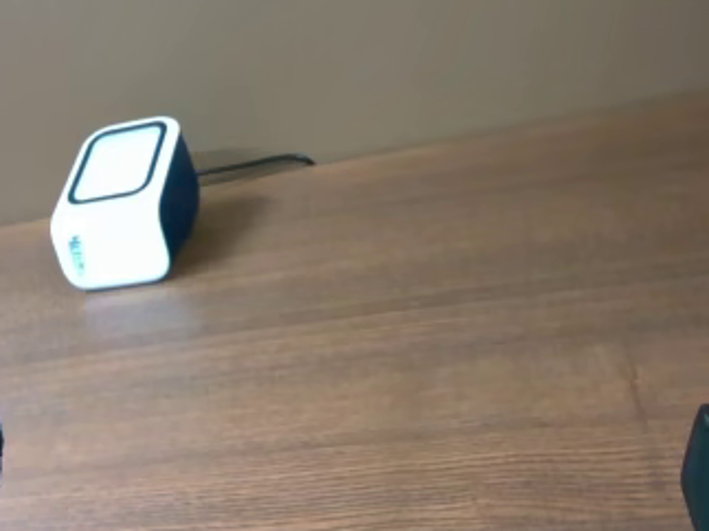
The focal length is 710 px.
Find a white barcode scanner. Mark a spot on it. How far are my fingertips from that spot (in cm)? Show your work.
Where the fingertips would meet: at (341, 436), depth ~ 9.5 cm
White barcode scanner: at (126, 207), depth ~ 51.1 cm
Ahead = object depth - fingertip depth = 51.1 - 9.5 = 41.6 cm
Right of the fingertips ~ -15.5 cm
Down from the fingertips ~ -1.2 cm
Straight-line distance = sqrt(ahead**2 + right**2 + down**2) = sqrt(41.6**2 + (-15.5)**2 + (-1.2)**2) = 44.4 cm
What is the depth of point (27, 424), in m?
0.413
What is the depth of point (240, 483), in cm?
33.4
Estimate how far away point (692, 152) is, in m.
0.501
